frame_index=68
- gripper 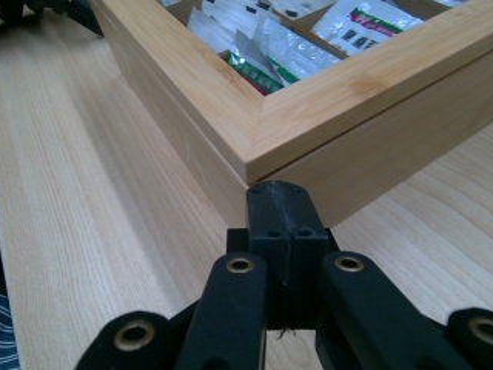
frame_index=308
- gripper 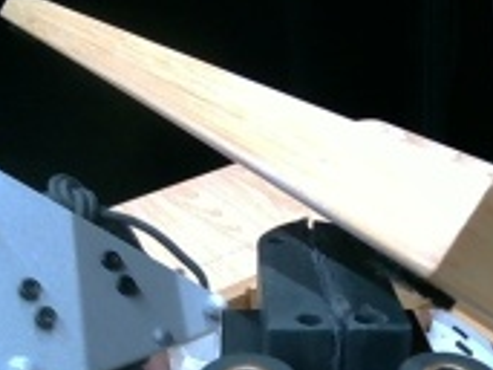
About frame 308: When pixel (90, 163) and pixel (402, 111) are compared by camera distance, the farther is pixel (402, 111).
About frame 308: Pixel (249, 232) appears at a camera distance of 53.3 cm.
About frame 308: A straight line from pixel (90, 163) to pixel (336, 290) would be 115.2 cm long.
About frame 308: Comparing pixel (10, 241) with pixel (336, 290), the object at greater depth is pixel (10, 241).
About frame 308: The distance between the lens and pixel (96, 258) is 14.1 cm.
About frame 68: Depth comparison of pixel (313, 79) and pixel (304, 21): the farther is pixel (304, 21).
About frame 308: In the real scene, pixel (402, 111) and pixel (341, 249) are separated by 161.7 cm, point to point.
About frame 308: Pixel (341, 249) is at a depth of 10.2 cm.
